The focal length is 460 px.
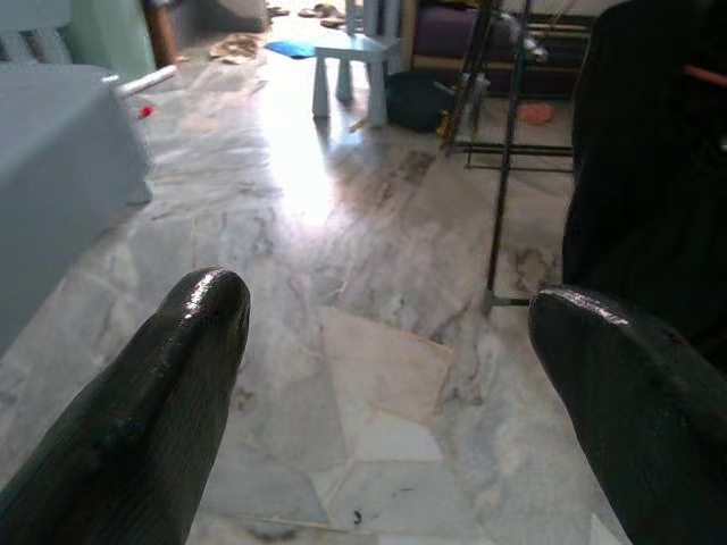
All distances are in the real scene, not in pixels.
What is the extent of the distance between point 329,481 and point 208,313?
2.681ft

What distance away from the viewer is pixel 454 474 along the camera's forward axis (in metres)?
0.826

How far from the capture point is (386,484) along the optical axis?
2.658ft

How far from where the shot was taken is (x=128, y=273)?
117.6 cm

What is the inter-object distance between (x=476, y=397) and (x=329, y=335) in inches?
13.62

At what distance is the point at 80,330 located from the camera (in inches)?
40.53

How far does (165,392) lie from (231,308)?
0.087ft

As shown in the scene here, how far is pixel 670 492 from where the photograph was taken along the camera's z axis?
0.064m

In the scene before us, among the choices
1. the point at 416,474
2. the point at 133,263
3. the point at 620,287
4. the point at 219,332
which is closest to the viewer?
the point at 219,332

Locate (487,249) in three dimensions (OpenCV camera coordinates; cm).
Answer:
(33.3, -6.2, 129.8)

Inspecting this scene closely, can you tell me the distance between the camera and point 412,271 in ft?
4.008

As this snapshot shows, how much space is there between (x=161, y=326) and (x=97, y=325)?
1140mm

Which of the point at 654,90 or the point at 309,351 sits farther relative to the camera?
the point at 309,351

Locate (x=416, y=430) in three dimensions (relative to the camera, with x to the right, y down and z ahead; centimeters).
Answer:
(9.0, 30.6, 88.4)

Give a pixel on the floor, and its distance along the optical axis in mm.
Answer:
(342, 227), 1358 mm

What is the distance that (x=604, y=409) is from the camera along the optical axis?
7.8 centimetres

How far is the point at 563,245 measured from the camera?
0.610 m

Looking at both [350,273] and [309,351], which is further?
[350,273]
